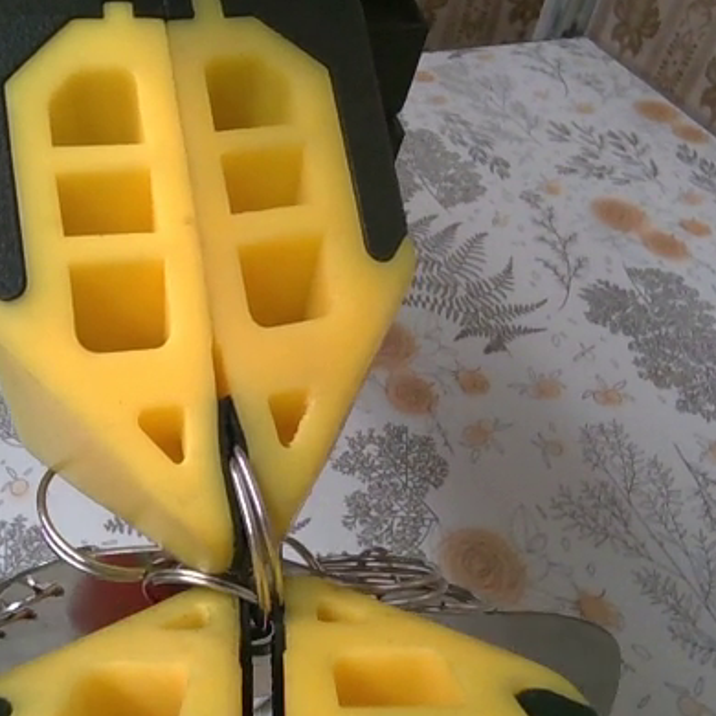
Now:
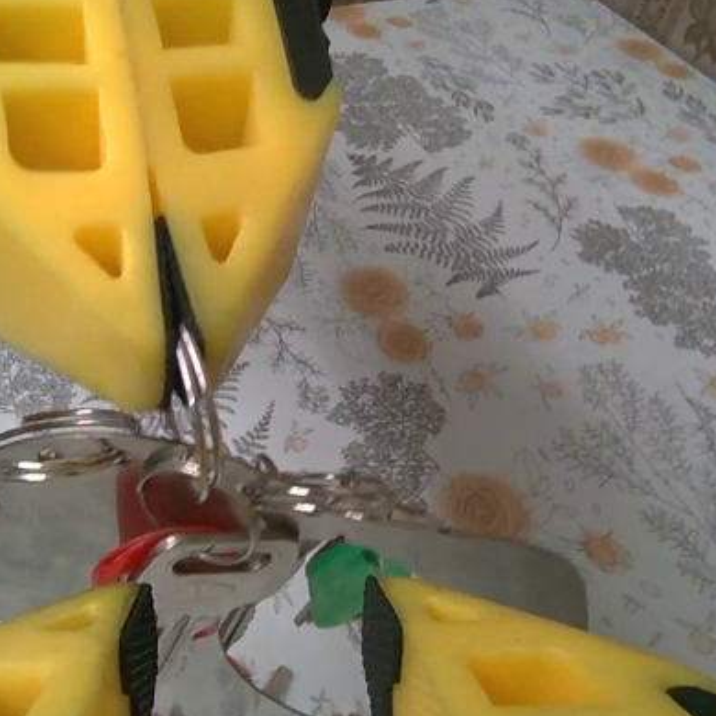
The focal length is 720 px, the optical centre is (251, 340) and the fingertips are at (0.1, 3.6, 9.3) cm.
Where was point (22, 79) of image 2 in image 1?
[89, 254]
